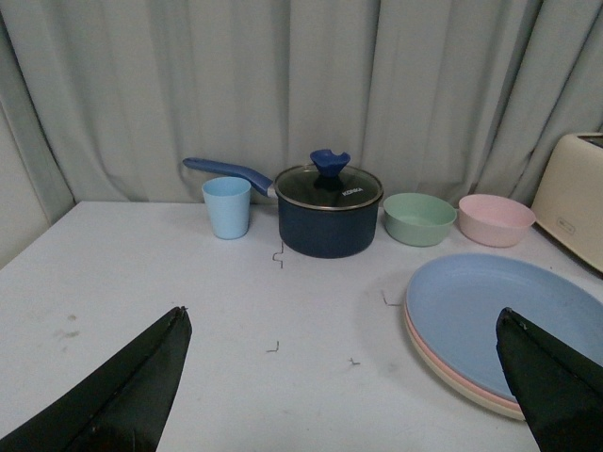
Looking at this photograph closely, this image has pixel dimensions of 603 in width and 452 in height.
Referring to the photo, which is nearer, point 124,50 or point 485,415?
point 485,415

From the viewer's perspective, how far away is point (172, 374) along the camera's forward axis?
9.0 centimetres

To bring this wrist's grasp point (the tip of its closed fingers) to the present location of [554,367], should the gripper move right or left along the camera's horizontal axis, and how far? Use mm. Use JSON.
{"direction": "right", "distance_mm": 45}

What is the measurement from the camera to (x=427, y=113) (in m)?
0.578

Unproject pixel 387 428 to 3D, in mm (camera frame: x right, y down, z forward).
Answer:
(79, 181, 342)

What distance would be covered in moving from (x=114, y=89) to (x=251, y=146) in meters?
0.224

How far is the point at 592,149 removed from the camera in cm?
54.5

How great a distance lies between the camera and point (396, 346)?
42.4cm

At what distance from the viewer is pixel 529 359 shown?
0.086m

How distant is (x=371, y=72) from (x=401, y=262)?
0.939 ft

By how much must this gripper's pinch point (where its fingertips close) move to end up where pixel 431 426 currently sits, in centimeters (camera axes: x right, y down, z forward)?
(11.1, 15.8, 24.2)

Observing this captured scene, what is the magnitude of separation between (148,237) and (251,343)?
11.51 inches

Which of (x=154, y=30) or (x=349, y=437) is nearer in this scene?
(x=349, y=437)

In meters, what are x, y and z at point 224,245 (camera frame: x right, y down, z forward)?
(-0.122, 0.022, 0.600)

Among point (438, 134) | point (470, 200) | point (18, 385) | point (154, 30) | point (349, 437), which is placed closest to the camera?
point (349, 437)

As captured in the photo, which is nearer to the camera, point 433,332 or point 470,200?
point 433,332

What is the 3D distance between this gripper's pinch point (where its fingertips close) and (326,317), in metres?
0.371

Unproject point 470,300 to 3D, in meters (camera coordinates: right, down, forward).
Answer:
(0.216, 0.089, 0.478)

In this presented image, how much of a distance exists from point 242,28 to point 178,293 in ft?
1.240

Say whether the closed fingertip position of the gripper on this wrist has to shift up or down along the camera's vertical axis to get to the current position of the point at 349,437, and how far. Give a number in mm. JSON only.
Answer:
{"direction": "down", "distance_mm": 164}

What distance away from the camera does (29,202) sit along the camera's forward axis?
594 millimetres

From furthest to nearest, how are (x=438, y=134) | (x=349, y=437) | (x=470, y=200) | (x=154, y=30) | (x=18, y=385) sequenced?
(x=470, y=200) → (x=438, y=134) → (x=154, y=30) → (x=18, y=385) → (x=349, y=437)

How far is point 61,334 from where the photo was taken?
435 millimetres

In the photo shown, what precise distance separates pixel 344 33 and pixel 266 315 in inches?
15.75

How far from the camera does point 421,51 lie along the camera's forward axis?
529 mm

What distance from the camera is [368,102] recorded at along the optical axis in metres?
0.578

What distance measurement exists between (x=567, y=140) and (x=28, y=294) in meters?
0.820
